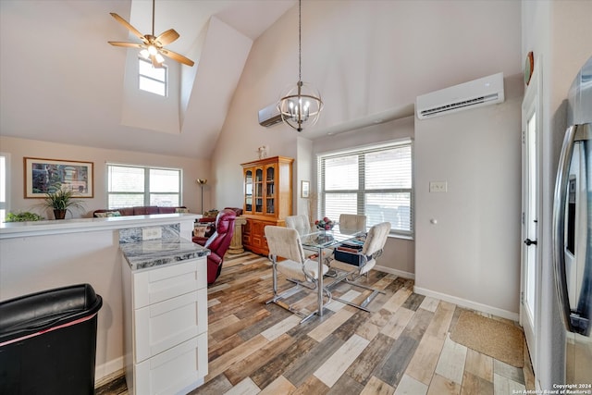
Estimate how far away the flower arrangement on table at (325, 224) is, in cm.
310.7
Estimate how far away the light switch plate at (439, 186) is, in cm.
260.2
